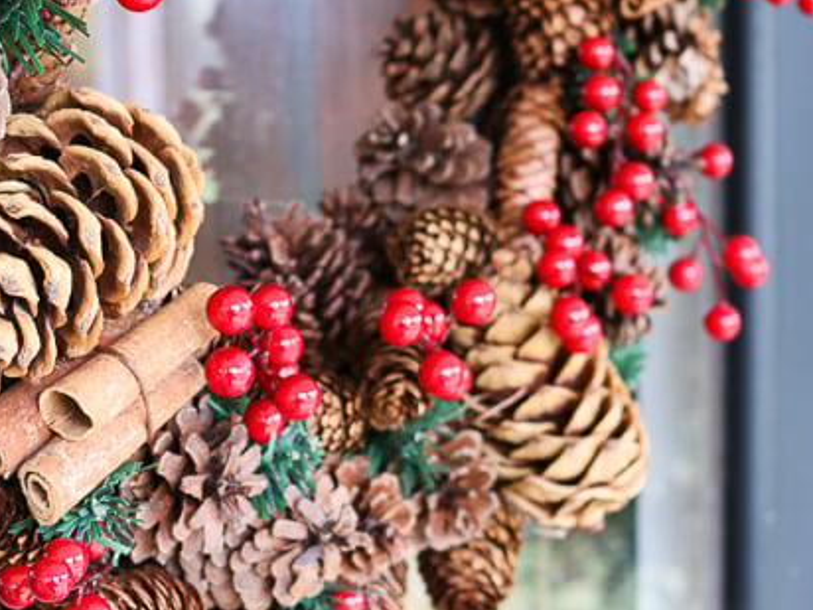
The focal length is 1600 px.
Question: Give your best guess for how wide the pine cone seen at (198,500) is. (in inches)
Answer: 1.7 in

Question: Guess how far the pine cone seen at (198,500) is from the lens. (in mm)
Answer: 503 mm

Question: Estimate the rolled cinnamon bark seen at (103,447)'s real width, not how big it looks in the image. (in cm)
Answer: 1.3 cm

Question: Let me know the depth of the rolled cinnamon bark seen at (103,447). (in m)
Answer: 0.477 m

